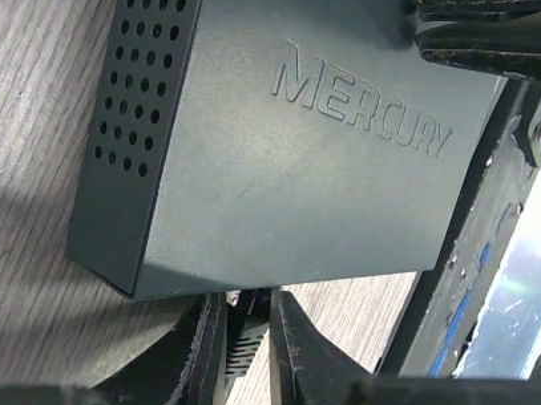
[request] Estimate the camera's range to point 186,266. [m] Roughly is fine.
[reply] ~0.10 m.
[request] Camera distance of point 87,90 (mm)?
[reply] ~105 mm.
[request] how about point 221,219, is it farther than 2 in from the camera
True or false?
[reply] True.
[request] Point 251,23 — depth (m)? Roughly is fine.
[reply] ~0.10 m.
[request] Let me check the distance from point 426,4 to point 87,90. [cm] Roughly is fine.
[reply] ~9 cm.
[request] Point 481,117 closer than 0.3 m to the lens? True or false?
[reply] True.
